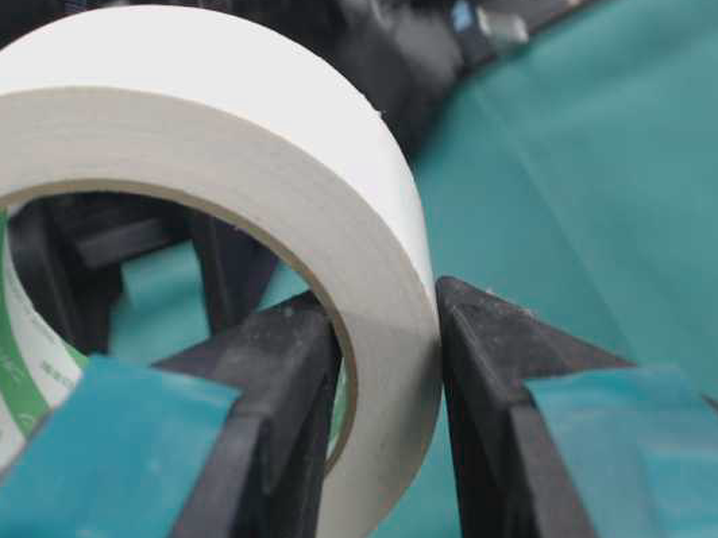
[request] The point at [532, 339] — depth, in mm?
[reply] 107 mm or so.
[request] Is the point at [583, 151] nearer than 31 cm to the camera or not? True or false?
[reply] false
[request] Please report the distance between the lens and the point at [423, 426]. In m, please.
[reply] It's about 0.140 m away.
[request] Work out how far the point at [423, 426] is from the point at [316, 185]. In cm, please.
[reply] That's roughly 4.7 cm.
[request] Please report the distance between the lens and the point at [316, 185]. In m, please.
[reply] Roughly 0.116 m from the viewpoint.
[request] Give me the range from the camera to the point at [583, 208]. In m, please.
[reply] The camera is 0.521 m from the point at [583, 208].
